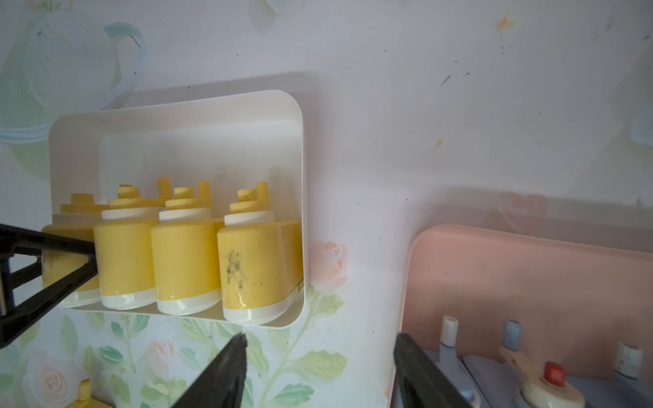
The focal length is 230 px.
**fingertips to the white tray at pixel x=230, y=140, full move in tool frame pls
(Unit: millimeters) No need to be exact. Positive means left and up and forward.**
[98, 43, 183]

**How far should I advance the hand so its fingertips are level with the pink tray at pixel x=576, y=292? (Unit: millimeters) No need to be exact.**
78

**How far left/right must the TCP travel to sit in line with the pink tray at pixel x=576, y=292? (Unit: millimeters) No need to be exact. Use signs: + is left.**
-208

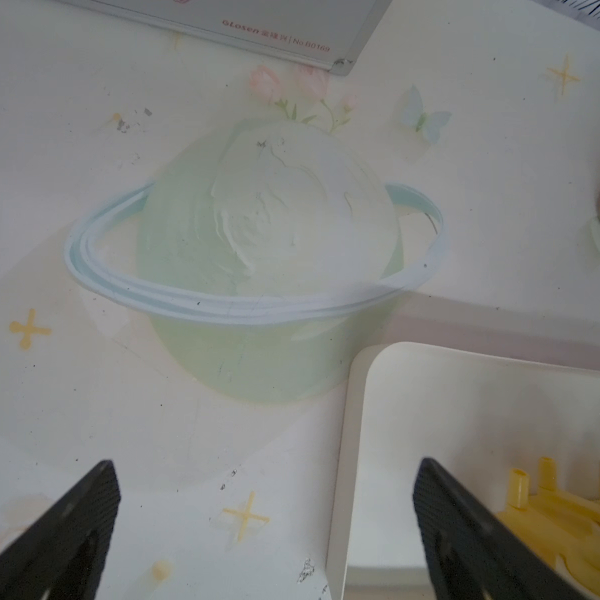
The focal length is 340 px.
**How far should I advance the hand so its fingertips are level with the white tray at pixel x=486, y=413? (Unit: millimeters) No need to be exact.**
135

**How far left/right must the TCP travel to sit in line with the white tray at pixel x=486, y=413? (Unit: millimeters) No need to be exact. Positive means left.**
-172

